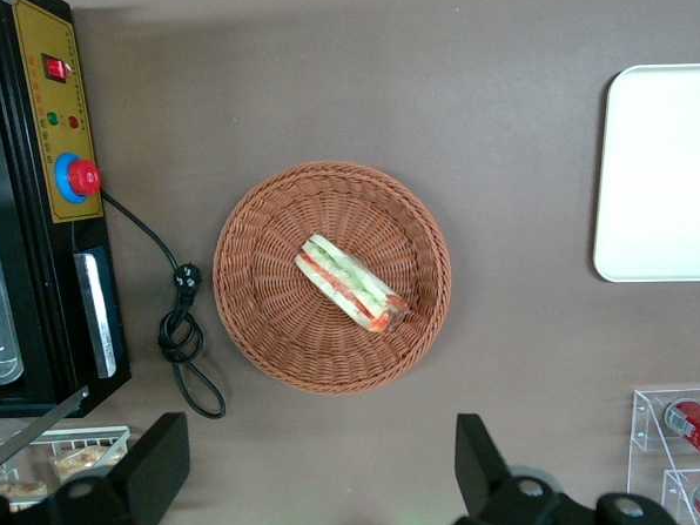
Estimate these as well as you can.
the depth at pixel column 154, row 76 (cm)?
58.0cm

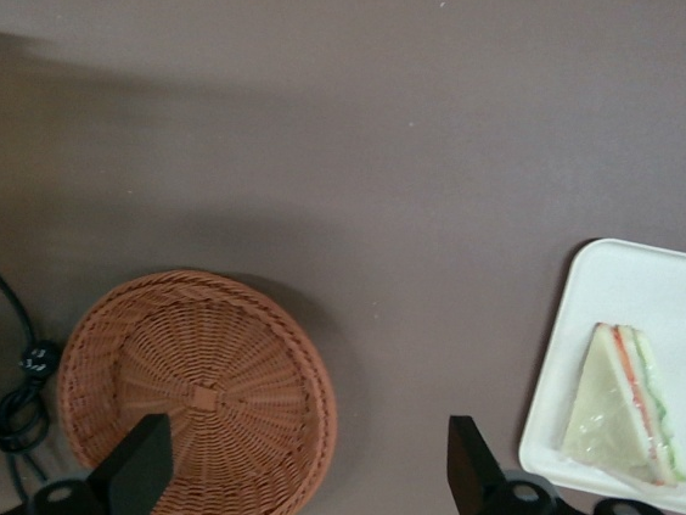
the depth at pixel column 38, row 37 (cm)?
49.2cm

